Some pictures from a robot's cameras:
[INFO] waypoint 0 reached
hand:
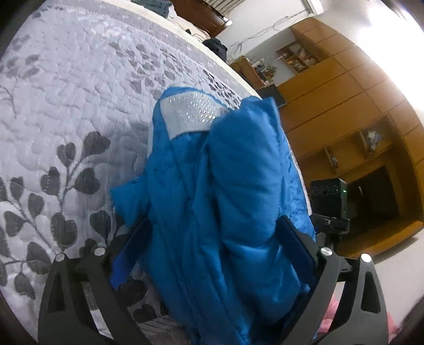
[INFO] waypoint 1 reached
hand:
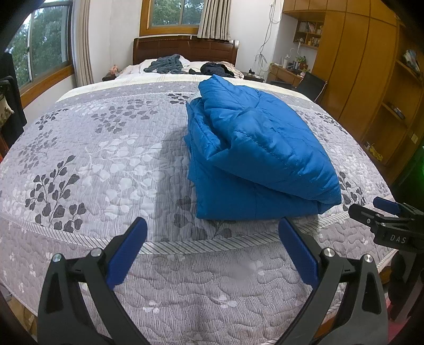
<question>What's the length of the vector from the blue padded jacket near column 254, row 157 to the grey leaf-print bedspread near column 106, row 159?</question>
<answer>27.1 cm</answer>
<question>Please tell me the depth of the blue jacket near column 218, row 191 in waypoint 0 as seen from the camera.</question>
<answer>9.0 cm</answer>
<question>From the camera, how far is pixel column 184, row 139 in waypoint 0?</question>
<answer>9.9 cm</answer>
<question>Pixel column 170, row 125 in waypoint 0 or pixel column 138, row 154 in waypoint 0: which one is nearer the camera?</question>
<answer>pixel column 170, row 125 in waypoint 0</answer>
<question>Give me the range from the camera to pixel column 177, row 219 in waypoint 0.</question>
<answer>9.3 cm</answer>
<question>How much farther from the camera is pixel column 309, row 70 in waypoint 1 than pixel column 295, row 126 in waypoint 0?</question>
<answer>39.9 cm</answer>
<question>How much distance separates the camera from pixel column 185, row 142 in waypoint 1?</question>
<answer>30.5 cm</answer>
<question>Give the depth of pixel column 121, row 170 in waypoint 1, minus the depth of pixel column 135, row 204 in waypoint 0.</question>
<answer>14.1 cm</answer>
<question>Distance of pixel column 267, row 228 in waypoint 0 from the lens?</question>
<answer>8.6 cm</answer>
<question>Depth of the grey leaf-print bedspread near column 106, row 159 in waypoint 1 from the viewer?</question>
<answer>26.2 cm</answer>
